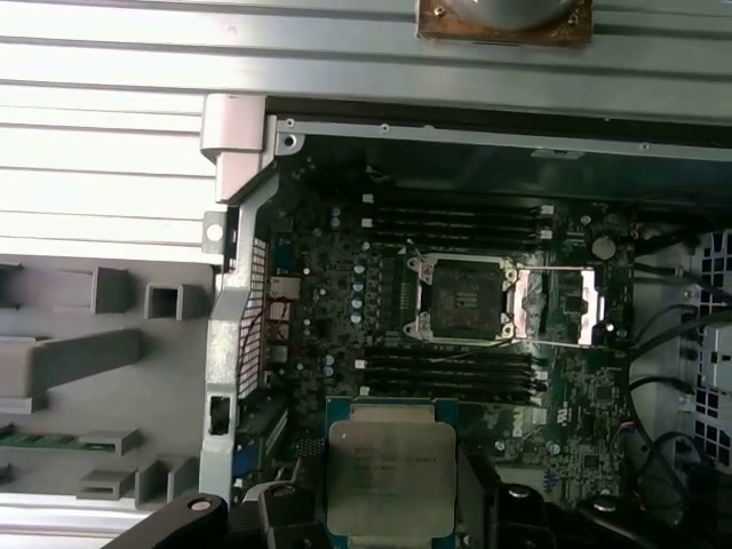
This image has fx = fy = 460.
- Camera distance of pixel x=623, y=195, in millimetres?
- approx. 358 mm
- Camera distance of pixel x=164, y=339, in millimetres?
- approx. 397 mm
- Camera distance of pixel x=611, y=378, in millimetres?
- approx. 383 mm
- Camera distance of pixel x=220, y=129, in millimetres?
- approx. 236 mm
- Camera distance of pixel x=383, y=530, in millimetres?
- approx. 149 mm
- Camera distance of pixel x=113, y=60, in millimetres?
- approx. 412 mm
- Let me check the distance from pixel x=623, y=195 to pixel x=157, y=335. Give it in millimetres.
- approx. 407 mm
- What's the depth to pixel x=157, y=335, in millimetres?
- approx. 397 mm
